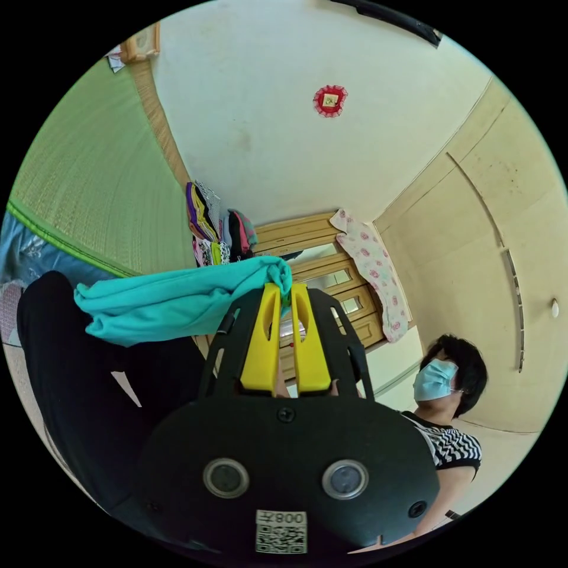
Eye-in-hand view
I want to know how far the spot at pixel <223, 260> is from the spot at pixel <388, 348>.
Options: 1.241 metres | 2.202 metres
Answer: 2.202 metres
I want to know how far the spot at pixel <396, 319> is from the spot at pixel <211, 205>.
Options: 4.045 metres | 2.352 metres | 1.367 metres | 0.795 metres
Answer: 2.352 metres
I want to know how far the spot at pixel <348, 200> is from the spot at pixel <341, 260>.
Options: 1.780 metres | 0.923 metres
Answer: 0.923 metres
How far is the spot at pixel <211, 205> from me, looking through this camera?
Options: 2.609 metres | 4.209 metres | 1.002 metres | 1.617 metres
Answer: 1.002 metres
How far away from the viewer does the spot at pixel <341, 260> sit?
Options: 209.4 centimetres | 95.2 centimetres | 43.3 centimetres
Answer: 209.4 centimetres
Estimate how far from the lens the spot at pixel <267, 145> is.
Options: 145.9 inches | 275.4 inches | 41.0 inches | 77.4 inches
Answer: 41.0 inches
